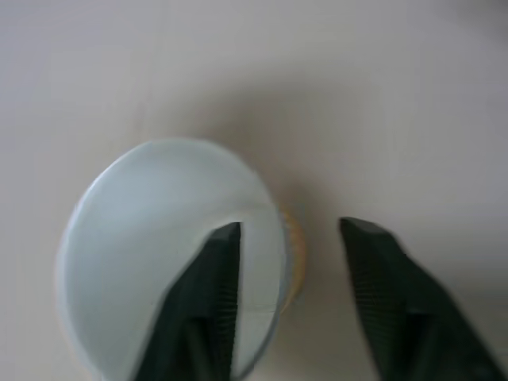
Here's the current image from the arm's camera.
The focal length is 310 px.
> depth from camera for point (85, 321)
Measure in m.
Approximately 0.112 meters.
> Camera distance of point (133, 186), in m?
Approximately 0.120 meters.
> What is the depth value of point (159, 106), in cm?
Approximately 21.2 centimeters.
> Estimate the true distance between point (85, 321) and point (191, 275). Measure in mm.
Approximately 68 millimeters.
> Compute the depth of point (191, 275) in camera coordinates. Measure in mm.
Approximately 72 millimeters.
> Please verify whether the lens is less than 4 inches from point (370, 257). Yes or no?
Yes.
